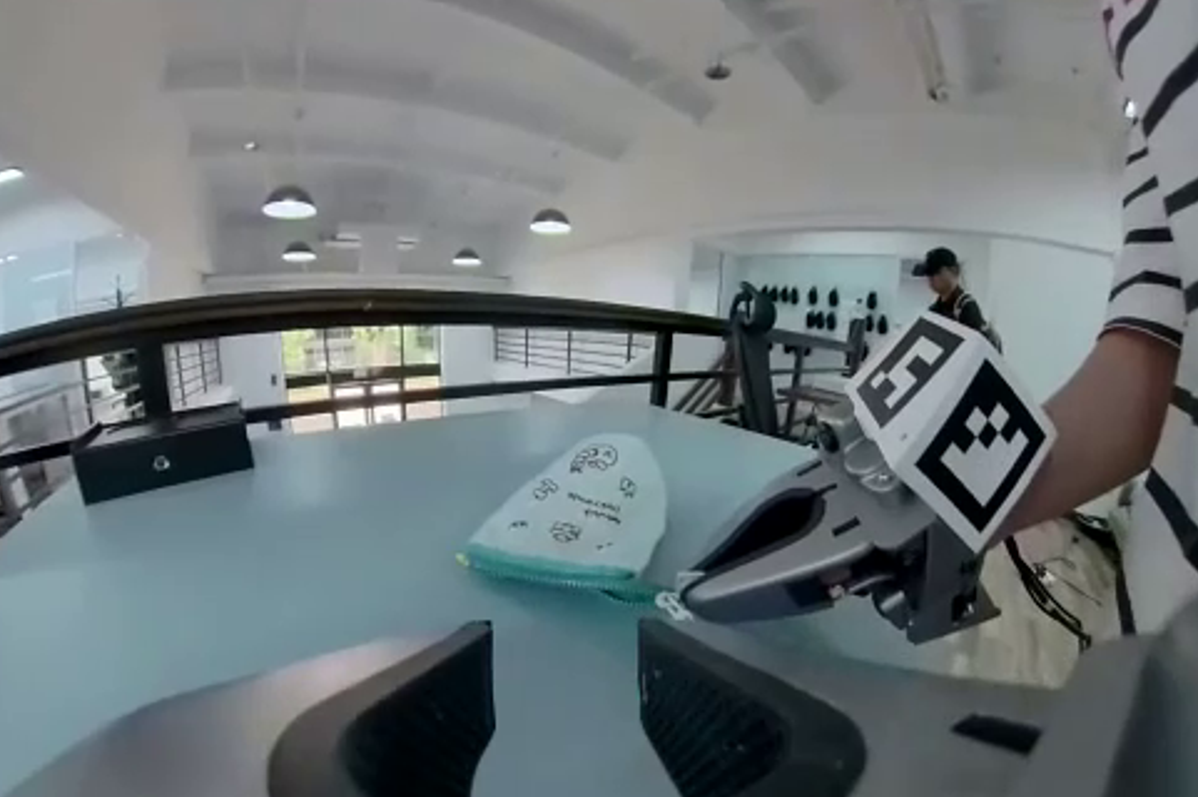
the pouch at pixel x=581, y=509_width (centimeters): 13.2
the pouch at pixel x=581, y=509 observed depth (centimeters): 29.8
